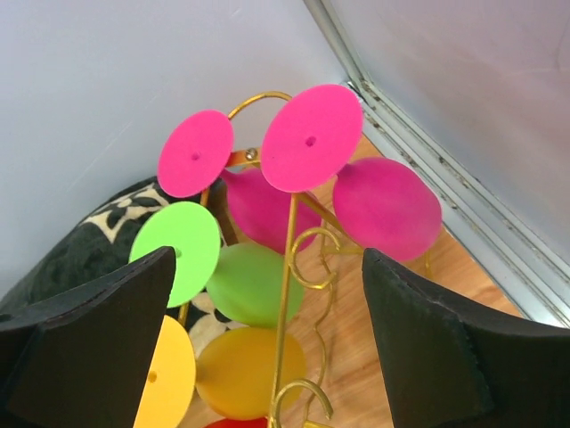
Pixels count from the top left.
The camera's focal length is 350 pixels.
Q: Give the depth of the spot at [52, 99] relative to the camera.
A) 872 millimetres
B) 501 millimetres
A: B) 501 millimetres
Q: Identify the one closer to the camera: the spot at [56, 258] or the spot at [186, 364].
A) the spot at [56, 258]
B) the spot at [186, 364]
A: B) the spot at [186, 364]
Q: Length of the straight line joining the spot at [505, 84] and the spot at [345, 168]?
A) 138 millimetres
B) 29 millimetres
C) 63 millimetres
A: A) 138 millimetres
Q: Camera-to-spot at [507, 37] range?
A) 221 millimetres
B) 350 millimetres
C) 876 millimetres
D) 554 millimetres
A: A) 221 millimetres
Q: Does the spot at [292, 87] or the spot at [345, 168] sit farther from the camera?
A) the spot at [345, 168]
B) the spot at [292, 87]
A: B) the spot at [292, 87]
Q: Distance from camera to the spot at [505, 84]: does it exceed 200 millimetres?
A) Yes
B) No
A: A) Yes
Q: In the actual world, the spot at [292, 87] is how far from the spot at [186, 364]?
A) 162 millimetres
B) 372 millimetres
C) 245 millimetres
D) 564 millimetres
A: D) 564 millimetres
